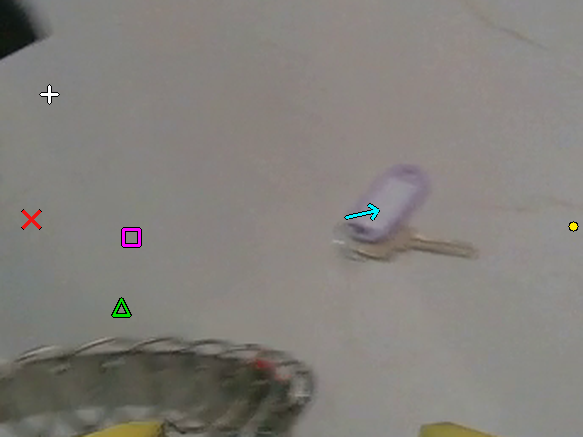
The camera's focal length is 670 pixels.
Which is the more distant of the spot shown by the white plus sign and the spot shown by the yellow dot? the spot shown by the white plus sign
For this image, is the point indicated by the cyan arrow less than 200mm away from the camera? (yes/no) no
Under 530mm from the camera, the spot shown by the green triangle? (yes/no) yes
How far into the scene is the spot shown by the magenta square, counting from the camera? 320mm
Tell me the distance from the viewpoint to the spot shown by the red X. 337mm
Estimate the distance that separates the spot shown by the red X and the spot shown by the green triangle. 79mm
